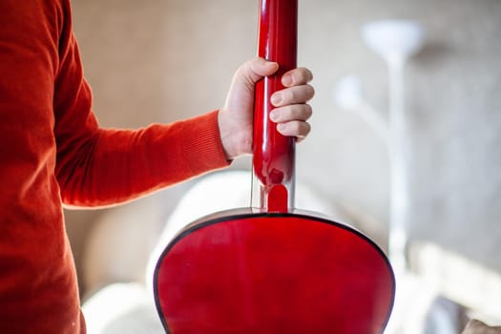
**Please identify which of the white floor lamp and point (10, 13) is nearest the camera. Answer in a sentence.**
I'd say point (10, 13).

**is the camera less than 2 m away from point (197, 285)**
yep

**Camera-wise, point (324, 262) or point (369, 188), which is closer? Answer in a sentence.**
Point (324, 262) sits closer.

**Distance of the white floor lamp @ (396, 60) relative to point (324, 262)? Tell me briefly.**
2.13 m

